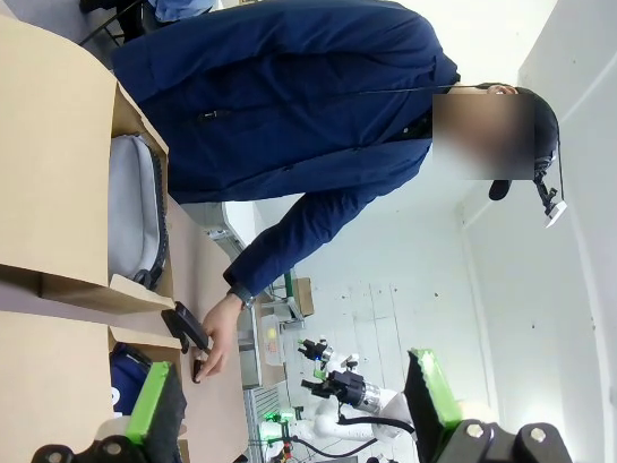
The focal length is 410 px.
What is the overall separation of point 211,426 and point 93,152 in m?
0.67

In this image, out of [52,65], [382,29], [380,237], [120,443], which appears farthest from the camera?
[380,237]

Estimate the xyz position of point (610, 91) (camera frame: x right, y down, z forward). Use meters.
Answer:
(1.663, -0.789, 1.730)

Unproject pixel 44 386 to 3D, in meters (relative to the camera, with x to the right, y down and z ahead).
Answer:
(-0.195, 0.114, 0.245)

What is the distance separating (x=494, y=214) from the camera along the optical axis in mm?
3276

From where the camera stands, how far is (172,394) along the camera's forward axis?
11.5cm

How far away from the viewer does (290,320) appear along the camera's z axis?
2872 millimetres

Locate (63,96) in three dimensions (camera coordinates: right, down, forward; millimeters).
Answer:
(-224, -128, 319)

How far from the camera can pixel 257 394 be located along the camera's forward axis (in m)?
2.06

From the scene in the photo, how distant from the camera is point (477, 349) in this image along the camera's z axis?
3573 mm

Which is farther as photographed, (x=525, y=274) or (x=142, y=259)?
(x=525, y=274)

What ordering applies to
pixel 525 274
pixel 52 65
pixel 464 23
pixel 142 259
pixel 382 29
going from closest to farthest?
1. pixel 52 65
2. pixel 142 259
3. pixel 382 29
4. pixel 464 23
5. pixel 525 274

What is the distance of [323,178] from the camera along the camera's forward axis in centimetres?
82.3

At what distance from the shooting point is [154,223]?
48.8 cm

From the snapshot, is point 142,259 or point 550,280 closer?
point 142,259

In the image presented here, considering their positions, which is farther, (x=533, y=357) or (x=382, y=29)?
(x=533, y=357)

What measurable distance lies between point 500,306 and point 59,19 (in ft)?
11.88

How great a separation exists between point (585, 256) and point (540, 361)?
0.94m

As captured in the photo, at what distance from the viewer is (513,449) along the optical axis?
0.287 feet

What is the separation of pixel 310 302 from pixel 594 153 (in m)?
2.06

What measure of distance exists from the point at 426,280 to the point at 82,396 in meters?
3.77

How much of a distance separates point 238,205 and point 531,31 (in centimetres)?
219.9

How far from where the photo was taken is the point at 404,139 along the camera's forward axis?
2.504ft
